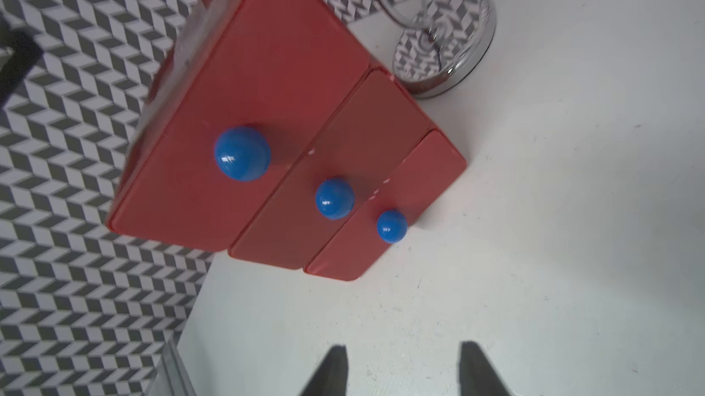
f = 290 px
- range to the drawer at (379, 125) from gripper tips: 0.159 m
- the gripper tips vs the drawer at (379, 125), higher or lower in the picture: lower
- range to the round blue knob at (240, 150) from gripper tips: 0.131 m
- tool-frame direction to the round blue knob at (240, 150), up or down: up
